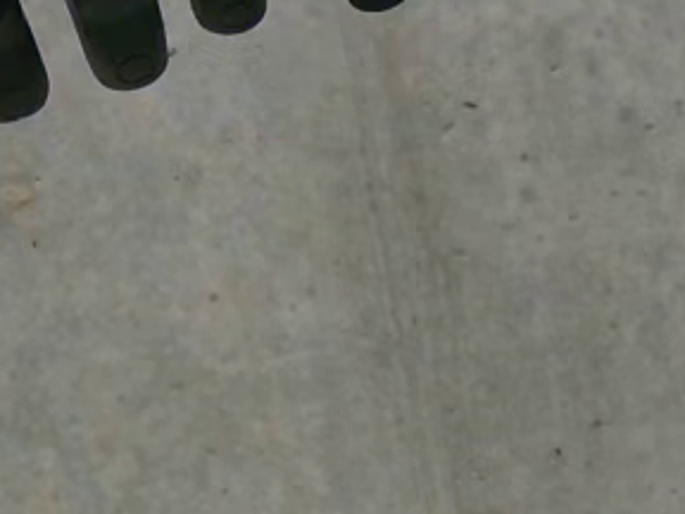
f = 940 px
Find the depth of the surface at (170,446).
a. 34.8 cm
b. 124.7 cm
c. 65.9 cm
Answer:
c
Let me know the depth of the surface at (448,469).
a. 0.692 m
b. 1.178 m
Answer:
a
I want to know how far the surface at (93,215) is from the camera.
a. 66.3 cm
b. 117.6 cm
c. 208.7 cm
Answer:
a
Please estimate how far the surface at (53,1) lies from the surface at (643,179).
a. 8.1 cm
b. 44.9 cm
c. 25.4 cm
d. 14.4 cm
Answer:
b
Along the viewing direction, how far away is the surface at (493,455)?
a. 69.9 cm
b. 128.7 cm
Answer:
a
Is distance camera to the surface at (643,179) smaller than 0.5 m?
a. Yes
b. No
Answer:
b
